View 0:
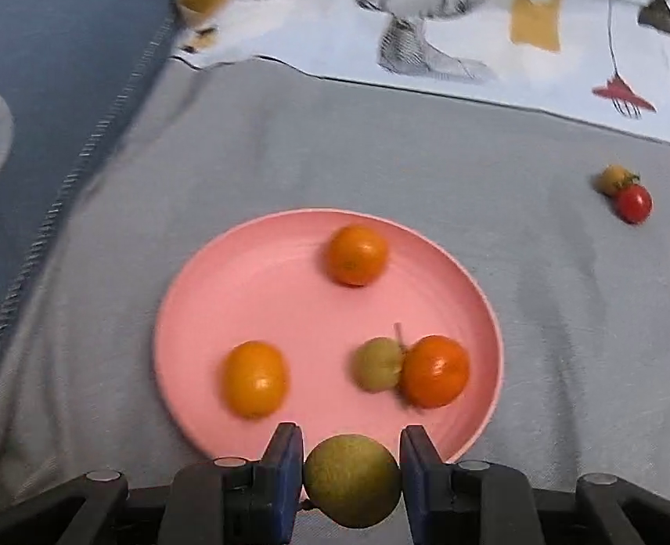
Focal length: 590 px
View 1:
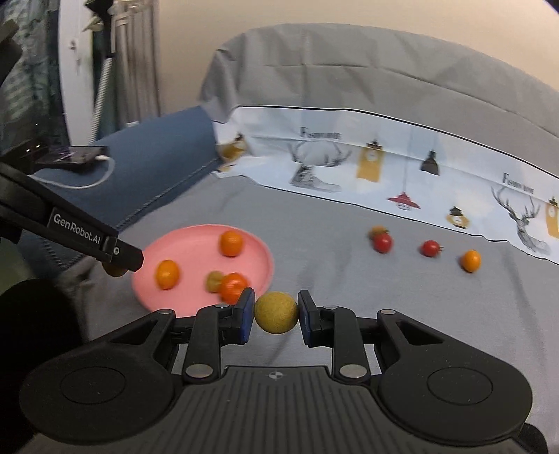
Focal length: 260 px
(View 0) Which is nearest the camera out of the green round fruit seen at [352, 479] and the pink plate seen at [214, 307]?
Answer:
The green round fruit
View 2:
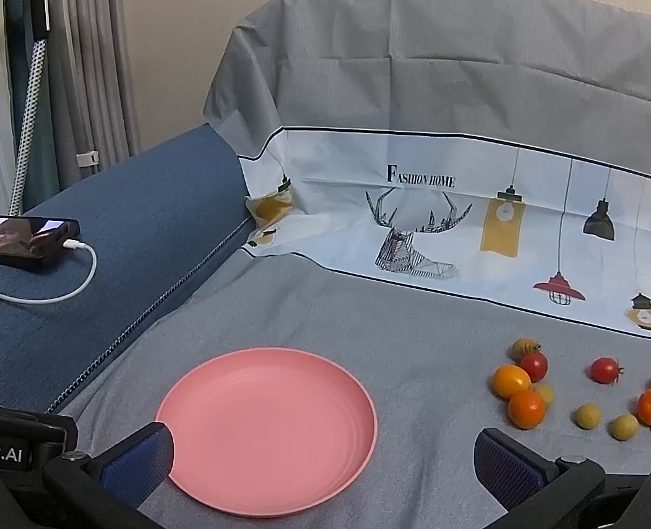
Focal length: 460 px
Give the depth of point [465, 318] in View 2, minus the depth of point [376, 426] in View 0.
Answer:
24.7 centimeters
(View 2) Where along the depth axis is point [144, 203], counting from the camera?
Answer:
52.3 centimeters
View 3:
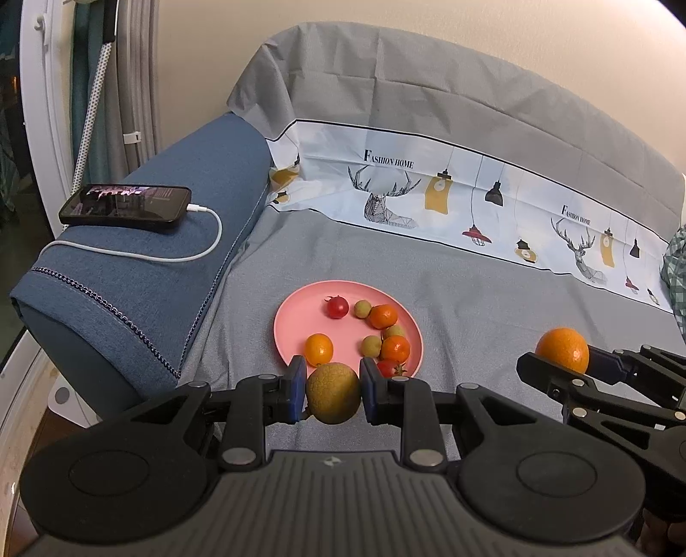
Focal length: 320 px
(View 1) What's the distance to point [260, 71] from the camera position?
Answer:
62.5 centimeters
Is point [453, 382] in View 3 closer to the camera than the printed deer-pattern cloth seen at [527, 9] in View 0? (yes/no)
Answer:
Yes
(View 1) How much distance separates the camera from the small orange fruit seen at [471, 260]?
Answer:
35.6 centimeters
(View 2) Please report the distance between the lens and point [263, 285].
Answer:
60.2 centimeters
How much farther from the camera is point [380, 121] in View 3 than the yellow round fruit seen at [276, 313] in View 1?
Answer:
53.7 centimeters
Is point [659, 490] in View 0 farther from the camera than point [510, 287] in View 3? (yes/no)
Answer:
No
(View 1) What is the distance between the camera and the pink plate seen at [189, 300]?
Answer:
32.0 centimeters
